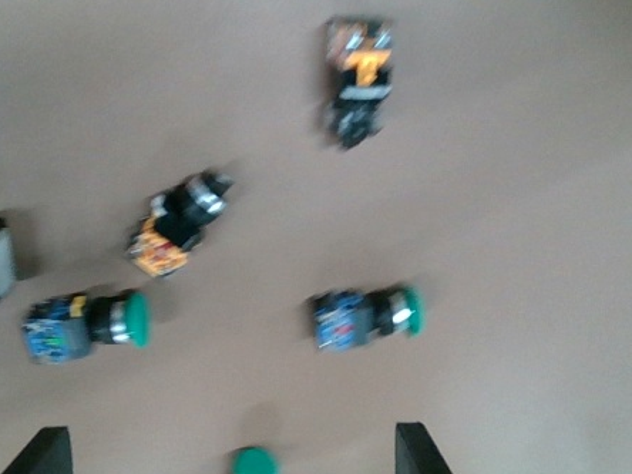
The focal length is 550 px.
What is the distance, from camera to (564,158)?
0.417m

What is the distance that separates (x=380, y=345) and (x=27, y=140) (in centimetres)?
30.3

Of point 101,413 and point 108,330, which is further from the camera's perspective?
point 101,413

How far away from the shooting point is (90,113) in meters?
0.323

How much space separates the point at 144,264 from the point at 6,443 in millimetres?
209

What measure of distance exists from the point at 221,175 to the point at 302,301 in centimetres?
12.1

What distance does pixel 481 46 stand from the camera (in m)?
0.363

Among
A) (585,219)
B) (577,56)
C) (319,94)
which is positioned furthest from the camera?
(585,219)

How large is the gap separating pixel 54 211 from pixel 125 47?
11.5 cm

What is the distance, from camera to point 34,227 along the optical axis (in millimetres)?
345

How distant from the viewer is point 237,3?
0.316m

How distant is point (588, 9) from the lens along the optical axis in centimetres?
37.0

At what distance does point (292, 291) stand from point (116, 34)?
0.213 metres

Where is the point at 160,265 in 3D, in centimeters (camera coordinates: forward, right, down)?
(35.1, -10.1, 1.9)

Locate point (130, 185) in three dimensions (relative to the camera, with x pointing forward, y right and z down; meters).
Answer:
(0.348, -0.121, -0.033)

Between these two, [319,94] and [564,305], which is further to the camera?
[564,305]

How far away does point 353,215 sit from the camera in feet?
1.300

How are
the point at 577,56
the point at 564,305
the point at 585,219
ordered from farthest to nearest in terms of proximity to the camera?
the point at 564,305 > the point at 585,219 > the point at 577,56

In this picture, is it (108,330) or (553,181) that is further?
(553,181)

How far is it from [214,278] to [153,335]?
6.5 centimetres

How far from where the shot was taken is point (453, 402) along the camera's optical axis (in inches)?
19.90

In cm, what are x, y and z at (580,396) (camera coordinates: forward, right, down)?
(54.1, 24.8, 15.1)

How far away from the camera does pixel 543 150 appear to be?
16.11 inches
